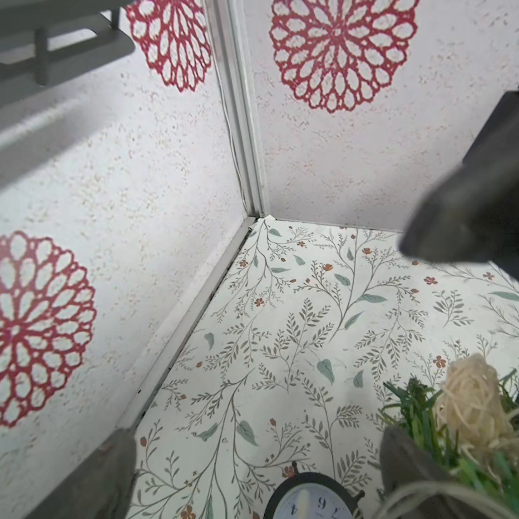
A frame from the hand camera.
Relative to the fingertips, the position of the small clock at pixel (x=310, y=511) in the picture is lower.
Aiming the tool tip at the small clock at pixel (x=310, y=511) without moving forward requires 1.5 inches right and 7.7 inches down.
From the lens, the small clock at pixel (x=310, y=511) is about 10.0 inches away.
